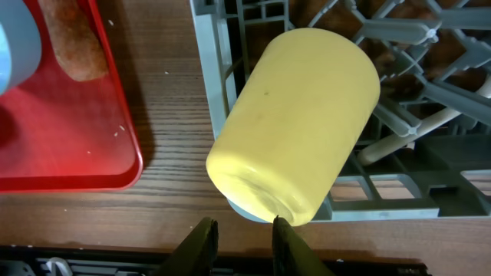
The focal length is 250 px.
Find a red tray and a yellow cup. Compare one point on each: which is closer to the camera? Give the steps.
Red tray: pixel (70, 152), depth ≈ 28.6 cm
Yellow cup: pixel (297, 119), depth ≈ 10.7 cm
Compare the depths: 10.7 < 28.6
Answer: yellow cup
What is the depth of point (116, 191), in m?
0.31
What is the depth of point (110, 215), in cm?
33.0
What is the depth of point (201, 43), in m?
0.12
